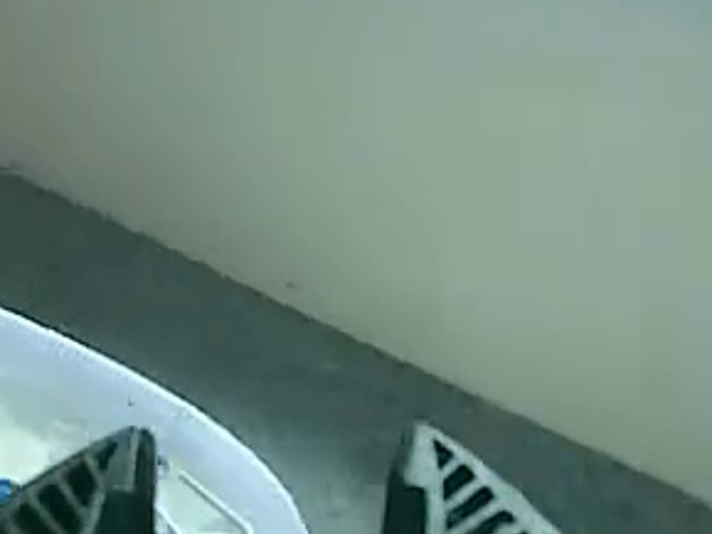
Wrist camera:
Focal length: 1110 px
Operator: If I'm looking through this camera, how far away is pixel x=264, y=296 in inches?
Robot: 22.5 in
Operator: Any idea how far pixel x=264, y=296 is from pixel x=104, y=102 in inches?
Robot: 6.1 in
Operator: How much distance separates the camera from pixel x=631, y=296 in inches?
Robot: 19.6 in
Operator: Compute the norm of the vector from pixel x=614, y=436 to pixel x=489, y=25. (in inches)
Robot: 7.5 in
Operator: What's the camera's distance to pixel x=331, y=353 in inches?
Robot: 21.1 in
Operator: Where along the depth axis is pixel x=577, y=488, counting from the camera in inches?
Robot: 18.7 in
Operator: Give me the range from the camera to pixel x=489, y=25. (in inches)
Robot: 18.8 in
